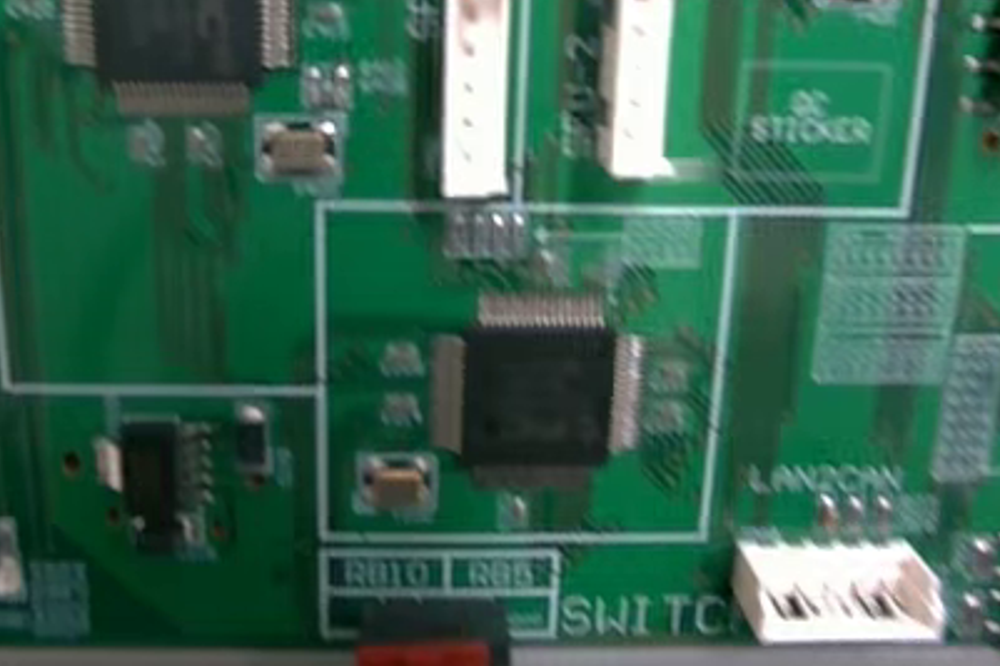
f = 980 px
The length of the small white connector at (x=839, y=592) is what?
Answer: I make the small white connector at (x=839, y=592) about 13mm.
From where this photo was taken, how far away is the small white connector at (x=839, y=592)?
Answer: The camera is 65mm from the small white connector at (x=839, y=592).
